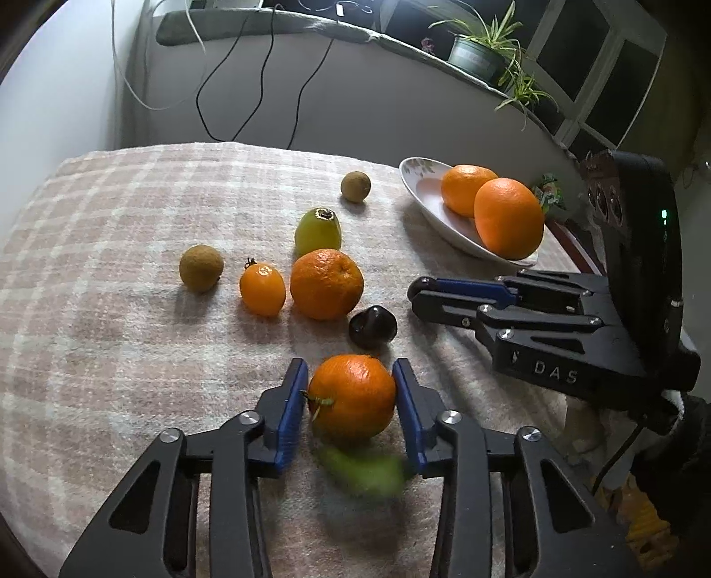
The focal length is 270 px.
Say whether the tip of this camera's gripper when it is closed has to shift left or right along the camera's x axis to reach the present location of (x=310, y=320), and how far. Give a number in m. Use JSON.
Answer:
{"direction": "left", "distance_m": 0.022}

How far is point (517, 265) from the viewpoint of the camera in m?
0.205

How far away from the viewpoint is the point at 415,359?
6.12 inches

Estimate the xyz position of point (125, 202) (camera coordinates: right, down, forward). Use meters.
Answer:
(-0.183, -0.075, 0.157)

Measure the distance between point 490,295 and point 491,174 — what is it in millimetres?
162

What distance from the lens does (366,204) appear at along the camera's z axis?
0.810 feet

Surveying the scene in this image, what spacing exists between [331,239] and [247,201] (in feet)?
0.284

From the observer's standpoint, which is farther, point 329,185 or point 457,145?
point 457,145

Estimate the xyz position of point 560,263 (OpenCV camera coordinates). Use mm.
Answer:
(348, -52, 352)

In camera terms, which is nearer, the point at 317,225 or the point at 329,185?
the point at 317,225

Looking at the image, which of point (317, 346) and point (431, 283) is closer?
point (317, 346)

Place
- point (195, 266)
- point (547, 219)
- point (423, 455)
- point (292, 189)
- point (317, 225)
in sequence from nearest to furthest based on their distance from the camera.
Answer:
point (423, 455) → point (195, 266) → point (317, 225) → point (292, 189) → point (547, 219)

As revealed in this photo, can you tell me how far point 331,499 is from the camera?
9.4 cm

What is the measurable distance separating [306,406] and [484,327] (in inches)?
3.57

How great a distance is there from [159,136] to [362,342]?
0.598 meters

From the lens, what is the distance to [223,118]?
1.353 feet

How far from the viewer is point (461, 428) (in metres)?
0.071

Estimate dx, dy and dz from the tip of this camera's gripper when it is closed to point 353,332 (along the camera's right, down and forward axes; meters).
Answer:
(0.002, -0.015, 0.015)

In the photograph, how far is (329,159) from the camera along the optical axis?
29.0 cm

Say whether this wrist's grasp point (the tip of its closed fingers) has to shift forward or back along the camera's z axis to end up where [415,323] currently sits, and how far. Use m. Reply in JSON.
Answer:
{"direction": "forward", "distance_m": 0.044}

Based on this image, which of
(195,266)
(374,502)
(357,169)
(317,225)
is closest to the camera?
(374,502)

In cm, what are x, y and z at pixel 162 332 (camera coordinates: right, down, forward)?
(-9.7, 1.9, 11.7)

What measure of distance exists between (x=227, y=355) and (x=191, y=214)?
0.384 ft

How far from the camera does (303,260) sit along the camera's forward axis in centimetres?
13.8

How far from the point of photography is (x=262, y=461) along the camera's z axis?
0.064 metres

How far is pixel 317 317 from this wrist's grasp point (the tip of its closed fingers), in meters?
0.031

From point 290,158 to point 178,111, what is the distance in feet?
1.196
